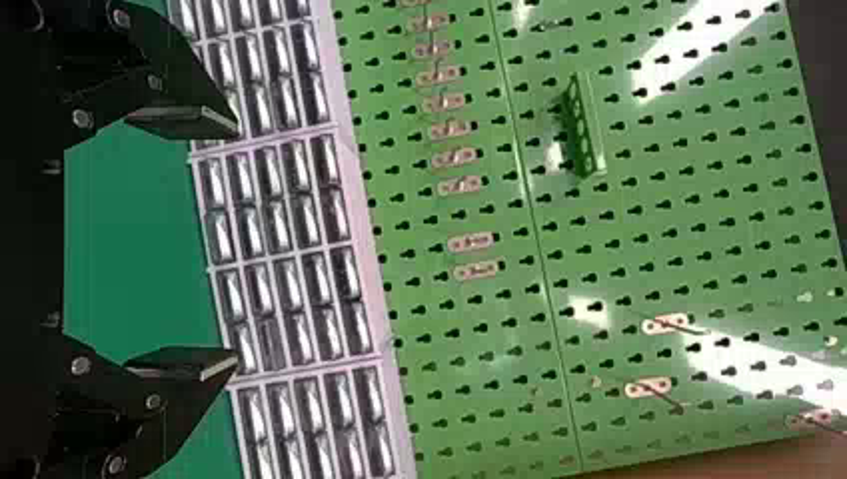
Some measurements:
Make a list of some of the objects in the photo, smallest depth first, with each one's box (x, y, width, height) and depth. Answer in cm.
silver metal piece: [222, 271, 24, 50], 60.9 cm
silver metal piece: [266, 202, 26, 51], 61.0 cm
silver metal piece: [284, 140, 28, 52], 61.0 cm
silver metal piece: [248, 265, 26, 50], 61.0 cm
silver metal piece: [240, 208, 26, 49], 61.1 cm
silver metal piece: [230, 152, 26, 50], 61.4 cm
silver metal piece: [202, 158, 24, 52], 61.6 cm
silver metal piece: [625, 377, 48, 22], 72.4 cm
green pegboard: [336, 0, 511, 477], 73.8 cm
silver metal piece: [453, 259, 46, 22], 74.7 cm
silver metal piece: [447, 232, 46, 21], 74.9 cm
silver metal piece: [437, 176, 46, 20], 75.2 cm
silver metal piece: [431, 148, 46, 22], 75.3 cm
silver metal piece: [429, 120, 44, 22], 75.6 cm
silver metal piece: [416, 66, 45, 22], 76.0 cm
silver metal piece: [414, 40, 39, 20], 76.3 cm

